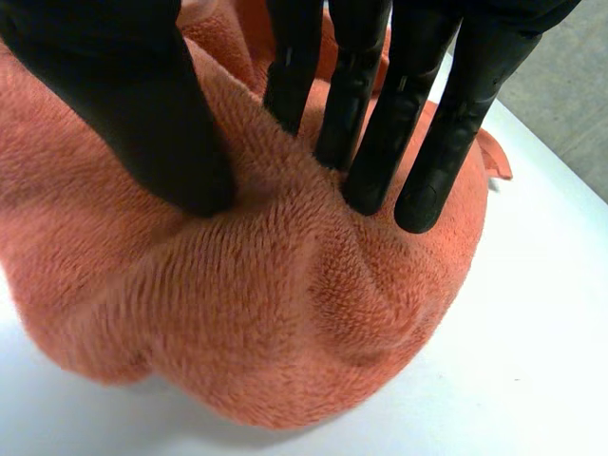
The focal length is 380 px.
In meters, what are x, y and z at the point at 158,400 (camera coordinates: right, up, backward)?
(-0.045, -0.055, -0.116)

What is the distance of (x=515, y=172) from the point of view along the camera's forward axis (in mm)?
426

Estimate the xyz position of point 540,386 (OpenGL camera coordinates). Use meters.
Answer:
(0.129, -0.087, -0.199)

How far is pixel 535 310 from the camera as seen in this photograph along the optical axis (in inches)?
9.77

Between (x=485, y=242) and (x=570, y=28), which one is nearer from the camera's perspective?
(x=485, y=242)

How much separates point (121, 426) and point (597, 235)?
1.680ft

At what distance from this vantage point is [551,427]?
7.20 inches

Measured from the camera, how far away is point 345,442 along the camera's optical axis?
0.132 m

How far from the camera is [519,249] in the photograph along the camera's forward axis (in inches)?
11.65

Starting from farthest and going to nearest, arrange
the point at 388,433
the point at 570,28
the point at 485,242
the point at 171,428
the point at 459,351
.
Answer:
1. the point at 570,28
2. the point at 485,242
3. the point at 459,351
4. the point at 388,433
5. the point at 171,428

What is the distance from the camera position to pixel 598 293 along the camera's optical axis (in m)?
0.319

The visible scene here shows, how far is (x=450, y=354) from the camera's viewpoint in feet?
0.599

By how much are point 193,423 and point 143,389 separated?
19 mm

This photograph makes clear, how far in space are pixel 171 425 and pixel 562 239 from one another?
1.272ft

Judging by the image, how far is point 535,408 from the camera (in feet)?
0.613

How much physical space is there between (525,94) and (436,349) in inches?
25.37

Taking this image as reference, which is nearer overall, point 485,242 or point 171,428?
point 171,428

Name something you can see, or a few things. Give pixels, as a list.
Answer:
- orange towel (238,314)
